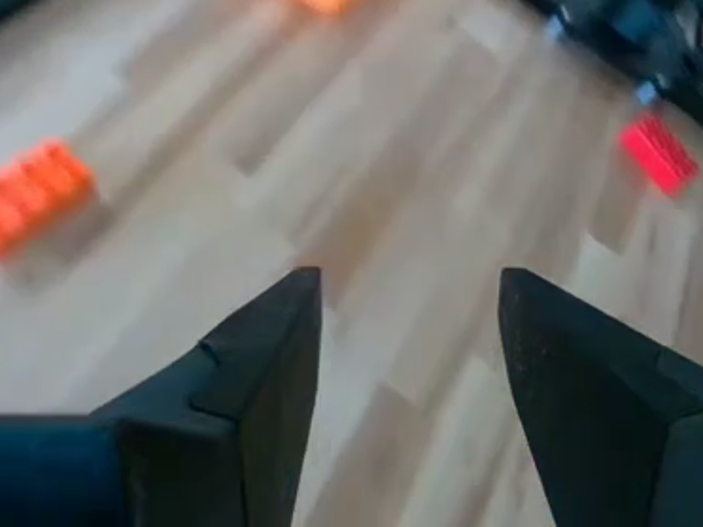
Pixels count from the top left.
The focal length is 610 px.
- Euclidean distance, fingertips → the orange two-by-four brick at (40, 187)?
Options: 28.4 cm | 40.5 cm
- 28.4 cm
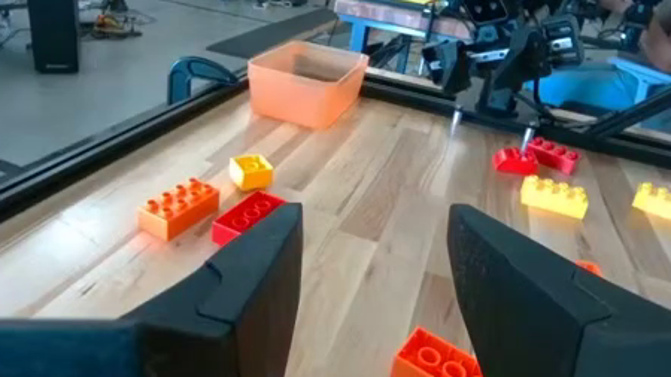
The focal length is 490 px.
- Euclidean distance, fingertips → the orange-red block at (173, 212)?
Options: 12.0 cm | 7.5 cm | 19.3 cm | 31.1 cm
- 31.1 cm
